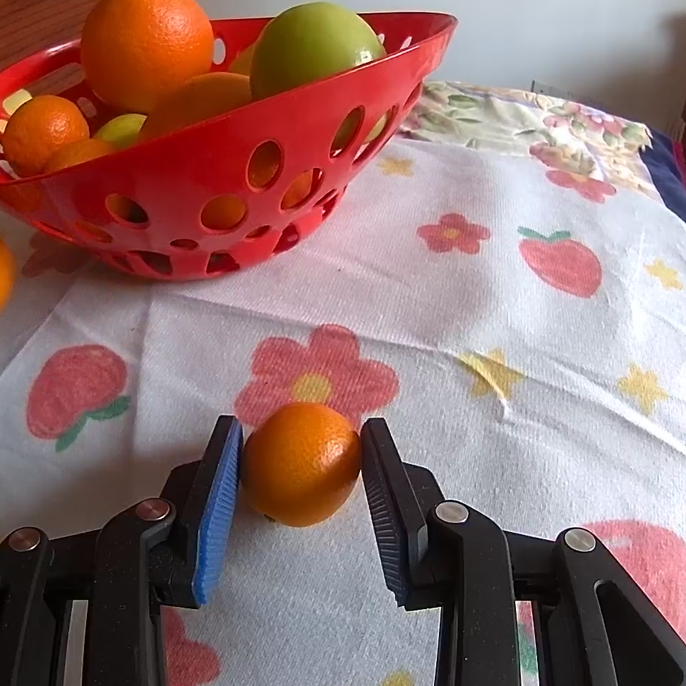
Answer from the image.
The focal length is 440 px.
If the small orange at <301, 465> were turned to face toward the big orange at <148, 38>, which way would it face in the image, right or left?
Left.
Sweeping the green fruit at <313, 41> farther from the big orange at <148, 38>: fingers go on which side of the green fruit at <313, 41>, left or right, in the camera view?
Left.
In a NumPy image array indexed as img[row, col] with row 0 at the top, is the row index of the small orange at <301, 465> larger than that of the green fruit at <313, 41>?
Yes.
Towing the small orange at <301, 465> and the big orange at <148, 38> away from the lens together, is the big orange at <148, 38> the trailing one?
No.
